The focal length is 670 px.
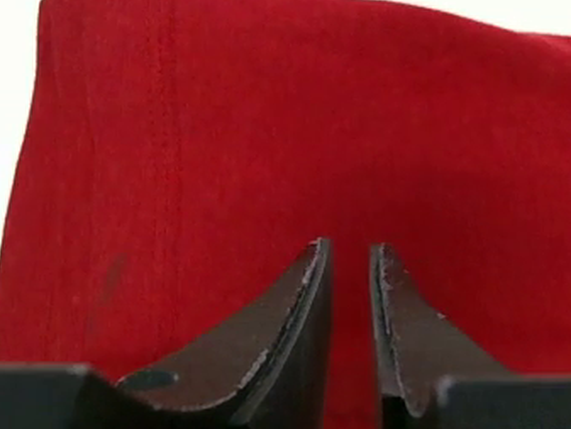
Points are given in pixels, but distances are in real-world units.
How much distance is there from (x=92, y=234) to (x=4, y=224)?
0.029 metres

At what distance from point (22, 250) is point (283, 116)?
8.5 cm

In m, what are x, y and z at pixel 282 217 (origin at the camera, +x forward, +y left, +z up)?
(0.195, 0.000, -0.001)

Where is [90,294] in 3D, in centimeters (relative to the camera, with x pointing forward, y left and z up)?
(19.7, 5.4, -2.2)

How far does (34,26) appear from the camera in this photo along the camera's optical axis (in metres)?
0.212

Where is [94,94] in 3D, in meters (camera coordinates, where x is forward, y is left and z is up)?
(0.199, 0.055, 0.035)

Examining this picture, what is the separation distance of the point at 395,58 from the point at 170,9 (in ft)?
0.225

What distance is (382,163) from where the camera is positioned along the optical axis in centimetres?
19.6

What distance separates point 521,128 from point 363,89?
4.9 centimetres

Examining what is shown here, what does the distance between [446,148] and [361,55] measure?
0.038 meters

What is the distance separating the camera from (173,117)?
19.7cm

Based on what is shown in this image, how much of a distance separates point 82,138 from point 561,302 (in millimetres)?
149

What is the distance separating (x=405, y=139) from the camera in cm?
19.6

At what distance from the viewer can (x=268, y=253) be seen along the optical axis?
19.4 centimetres

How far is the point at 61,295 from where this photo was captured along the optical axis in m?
0.198

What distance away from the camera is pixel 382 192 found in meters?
0.196

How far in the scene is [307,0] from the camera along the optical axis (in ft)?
0.645

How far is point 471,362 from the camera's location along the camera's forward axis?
0.080 m
